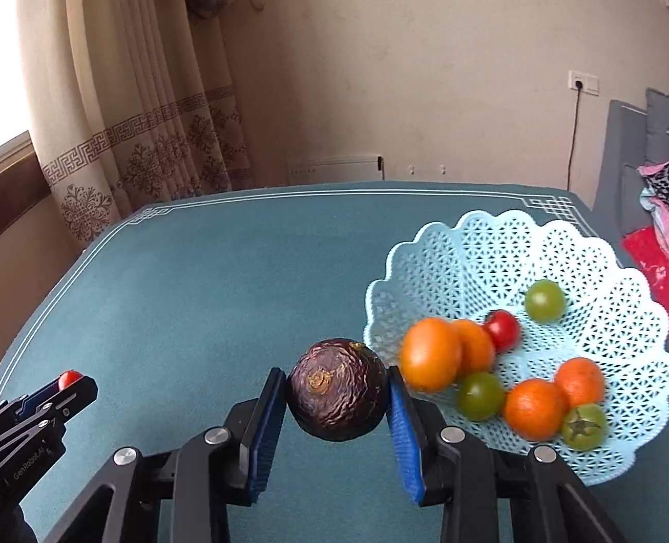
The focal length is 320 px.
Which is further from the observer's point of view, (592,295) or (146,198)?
(146,198)

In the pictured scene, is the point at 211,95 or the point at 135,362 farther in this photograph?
the point at 211,95

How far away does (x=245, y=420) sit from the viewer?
81 millimetres

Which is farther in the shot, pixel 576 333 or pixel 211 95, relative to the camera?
pixel 211 95

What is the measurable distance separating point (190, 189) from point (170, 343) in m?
0.792

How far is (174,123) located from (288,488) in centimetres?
98.3

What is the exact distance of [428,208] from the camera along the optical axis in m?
0.379

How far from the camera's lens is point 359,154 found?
1.315 metres

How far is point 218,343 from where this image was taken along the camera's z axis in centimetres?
24.6

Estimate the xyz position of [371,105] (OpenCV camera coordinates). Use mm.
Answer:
(150, -690, 1173)

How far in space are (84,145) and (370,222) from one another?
594 millimetres

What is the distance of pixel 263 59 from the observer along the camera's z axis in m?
1.081

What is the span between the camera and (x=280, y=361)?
0.227 metres

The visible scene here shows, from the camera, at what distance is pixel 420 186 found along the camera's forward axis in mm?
432

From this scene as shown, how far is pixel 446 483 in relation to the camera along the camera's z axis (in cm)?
5.8

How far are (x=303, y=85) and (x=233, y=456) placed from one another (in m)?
1.363

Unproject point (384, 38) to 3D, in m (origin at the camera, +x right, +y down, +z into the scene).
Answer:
(0.194, -0.927, 0.982)

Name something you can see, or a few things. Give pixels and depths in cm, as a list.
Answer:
- dark wrinkled round fruit [336,389]: 10.0 cm
- tomato [69,378]: 14.8 cm
- light-blue lattice basket [517,260]: 23.5 cm
